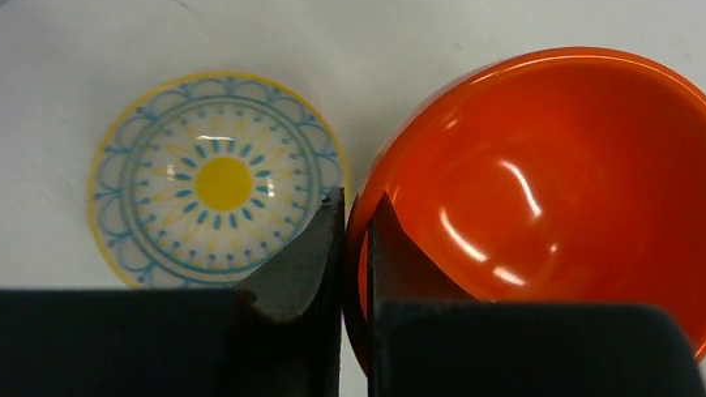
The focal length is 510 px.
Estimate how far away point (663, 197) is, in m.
0.147
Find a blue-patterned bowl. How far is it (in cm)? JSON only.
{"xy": [217, 166], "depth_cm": 27.9}
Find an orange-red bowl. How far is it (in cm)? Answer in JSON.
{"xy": [577, 175], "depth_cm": 15.8}
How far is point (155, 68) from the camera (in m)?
0.282
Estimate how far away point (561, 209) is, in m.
0.162
